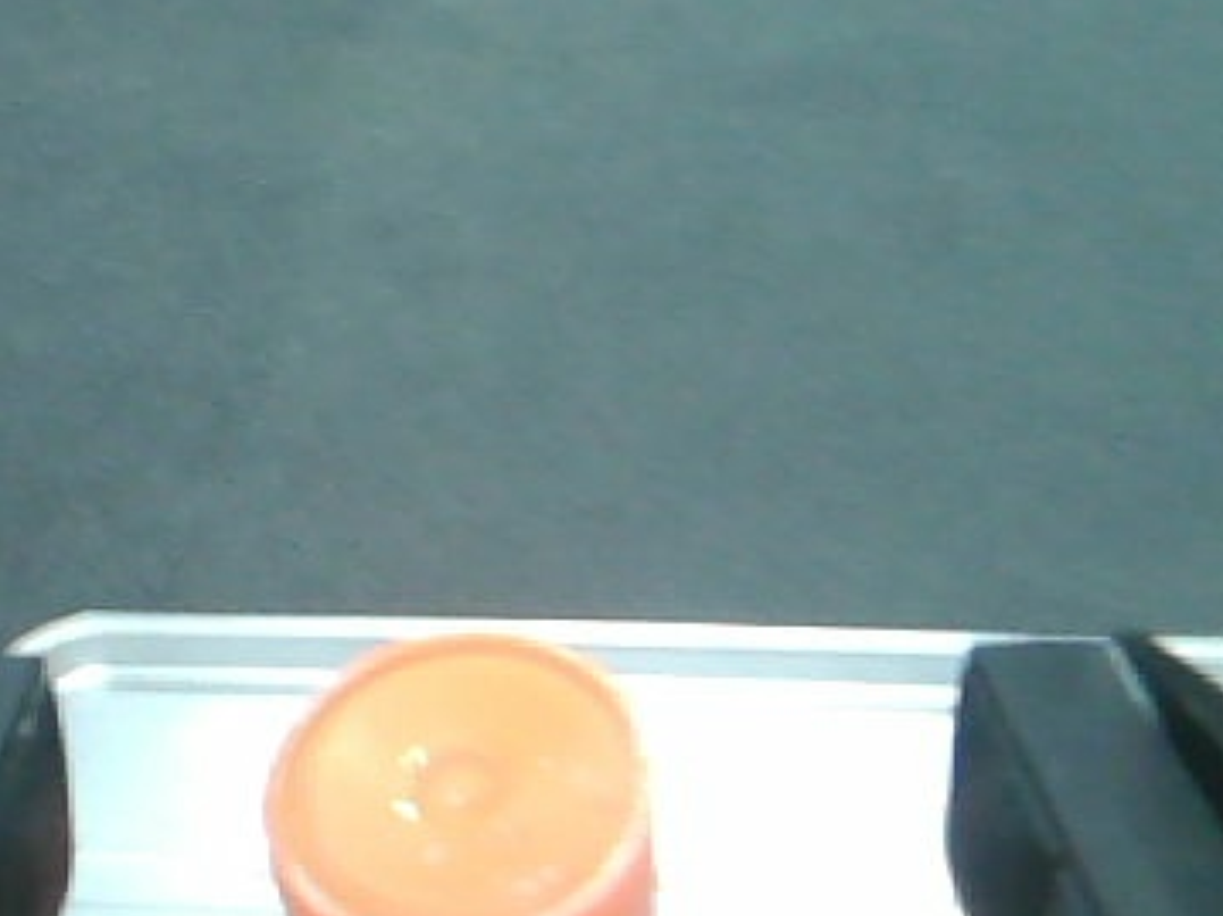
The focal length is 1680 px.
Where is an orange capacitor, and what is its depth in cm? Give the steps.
Pixel: (458, 808)
Edges: (287, 909), (652, 895)
Size in pixels = √((652 - 287)² + (909 - 895)²) = 365 px
Actual size ≈ 3.8 cm
Depth = focal length × actual size / size in pixels = 1680 × 3.8 / 365 = 17.5 cm
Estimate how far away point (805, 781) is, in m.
0.276
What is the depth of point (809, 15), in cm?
48.1
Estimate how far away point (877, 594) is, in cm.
30.7
